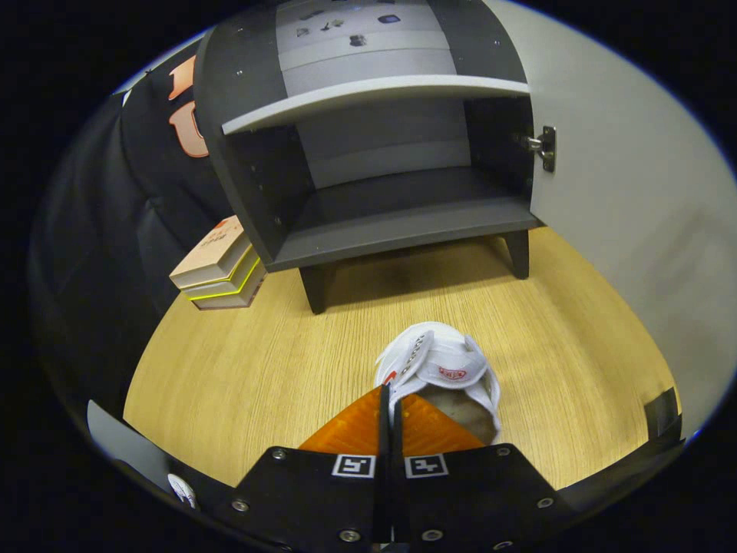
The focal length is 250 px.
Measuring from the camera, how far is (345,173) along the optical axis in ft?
1.566

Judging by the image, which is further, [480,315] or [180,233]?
[180,233]

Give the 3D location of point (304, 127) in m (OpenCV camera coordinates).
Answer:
(-0.134, -0.335, 0.403)

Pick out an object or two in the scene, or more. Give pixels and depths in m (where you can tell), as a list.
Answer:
- dark grey shoe cabinet (385, 223): 0.294 m
- pale shelf (370, 96)
- small white shoe (443, 372)

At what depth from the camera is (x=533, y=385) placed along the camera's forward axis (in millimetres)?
189

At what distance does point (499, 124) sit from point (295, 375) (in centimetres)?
48.1

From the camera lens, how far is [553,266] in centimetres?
31.4

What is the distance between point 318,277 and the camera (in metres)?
0.369

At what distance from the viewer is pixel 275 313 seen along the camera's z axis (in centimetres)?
39.2

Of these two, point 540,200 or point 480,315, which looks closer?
point 540,200

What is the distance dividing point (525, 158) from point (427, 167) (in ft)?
0.824

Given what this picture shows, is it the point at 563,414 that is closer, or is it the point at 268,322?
the point at 563,414

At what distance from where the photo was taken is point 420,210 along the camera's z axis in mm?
303

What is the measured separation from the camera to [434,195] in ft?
1.097

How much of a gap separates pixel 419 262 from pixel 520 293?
6.78 inches

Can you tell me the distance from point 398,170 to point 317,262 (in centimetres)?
31.9

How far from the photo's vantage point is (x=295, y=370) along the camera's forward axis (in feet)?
0.944

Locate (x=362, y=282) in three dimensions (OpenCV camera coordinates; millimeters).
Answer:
(-9, 10, 400)
